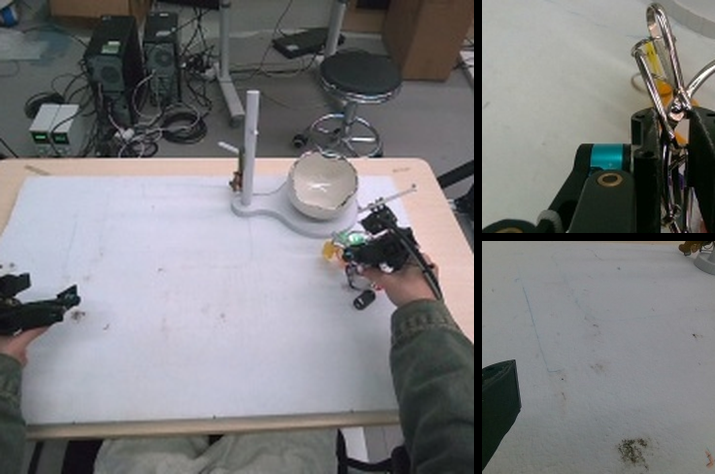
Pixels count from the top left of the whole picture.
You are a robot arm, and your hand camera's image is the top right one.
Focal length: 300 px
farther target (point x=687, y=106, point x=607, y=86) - point x=607, y=86
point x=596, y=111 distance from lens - 16.7 centimeters
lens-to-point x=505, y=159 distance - 17.0 centimeters
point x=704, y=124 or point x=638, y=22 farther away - point x=638, y=22
